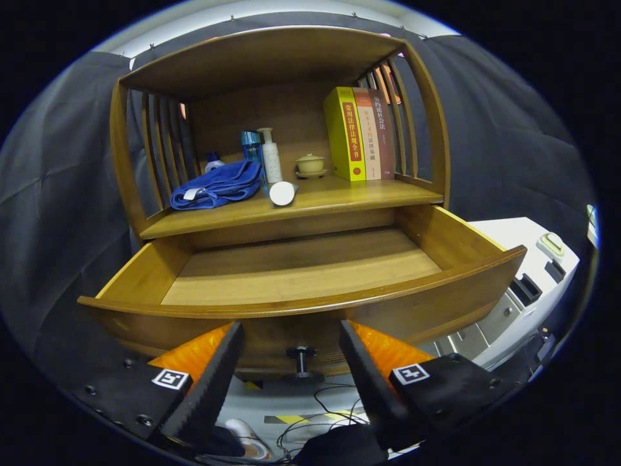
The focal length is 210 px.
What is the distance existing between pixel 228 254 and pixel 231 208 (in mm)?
144

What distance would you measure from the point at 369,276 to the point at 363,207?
0.432 feet

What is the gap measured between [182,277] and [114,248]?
0.55 meters

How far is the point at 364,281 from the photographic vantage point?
1.090ft

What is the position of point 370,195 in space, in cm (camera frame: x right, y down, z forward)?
(10.7, -7.7, 36.2)

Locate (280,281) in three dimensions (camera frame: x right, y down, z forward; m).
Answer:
(-0.050, 0.094, 0.350)

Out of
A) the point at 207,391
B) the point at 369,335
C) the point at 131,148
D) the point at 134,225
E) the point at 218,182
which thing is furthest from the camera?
the point at 131,148

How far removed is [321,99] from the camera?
1.797ft

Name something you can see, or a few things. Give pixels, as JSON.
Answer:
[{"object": "pulled-out drawer", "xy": [297, 304]}]

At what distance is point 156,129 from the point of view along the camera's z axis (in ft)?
1.13

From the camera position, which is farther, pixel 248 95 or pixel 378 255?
pixel 248 95

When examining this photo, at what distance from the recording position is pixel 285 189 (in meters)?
0.32

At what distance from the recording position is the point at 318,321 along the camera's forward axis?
0.460 feet

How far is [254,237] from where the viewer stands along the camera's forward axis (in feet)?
1.61

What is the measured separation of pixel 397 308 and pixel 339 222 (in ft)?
1.20

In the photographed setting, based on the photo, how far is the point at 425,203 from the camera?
0.34 meters

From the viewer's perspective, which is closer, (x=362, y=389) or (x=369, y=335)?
(x=362, y=389)

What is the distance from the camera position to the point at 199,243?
0.48m
